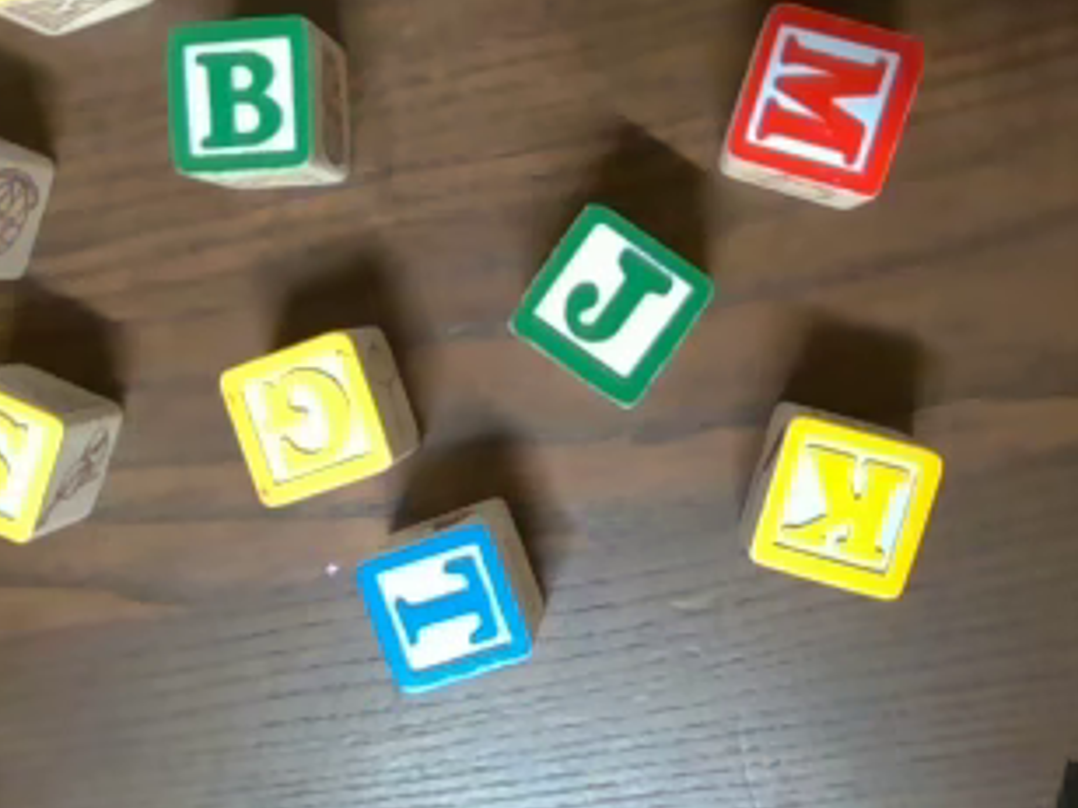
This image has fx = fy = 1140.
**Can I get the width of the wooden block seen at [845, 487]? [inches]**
1.3

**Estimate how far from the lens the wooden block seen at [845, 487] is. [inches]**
8.6

